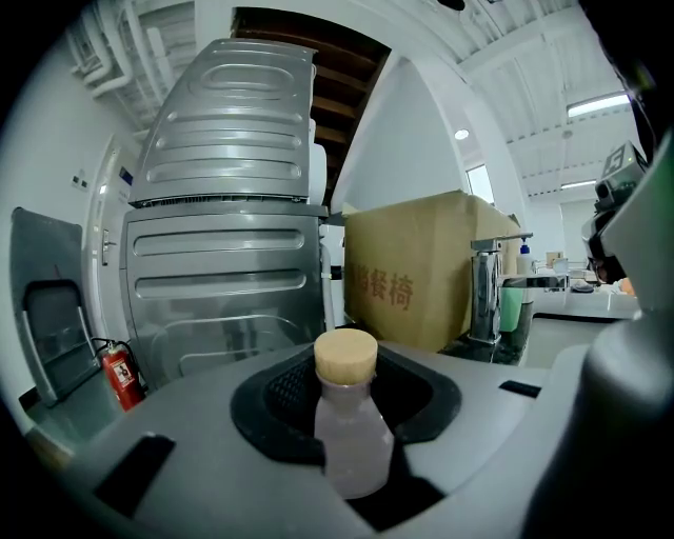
### How far is the surface at (417,231) from where the picture was taken? Tell me briefly.
35.1 centimeters, roughly.

### How far is the surface at (338,190) from where the picture was taken? Tell me briefly.
202.5 centimeters, roughly.

### How far is the surface at (449,181) from where the picture was taken? Tell me briefly.
74.4 centimeters, roughly.

### How far is the surface at (472,292) from where the picture was taken? Tell me briefly.
24.4 centimeters, roughly.

### How far is the surface at (402,150) from where the picture was taken? Tell me briefly.
100.3 centimeters, roughly.

### How far is the surface at (262,348) from where the picture was taken? Tell me briefly.
33.6 centimeters, roughly.

### What's the range from the camera to the surface at (300,342)? Tell me briefly.
Looks like 37.8 centimeters.

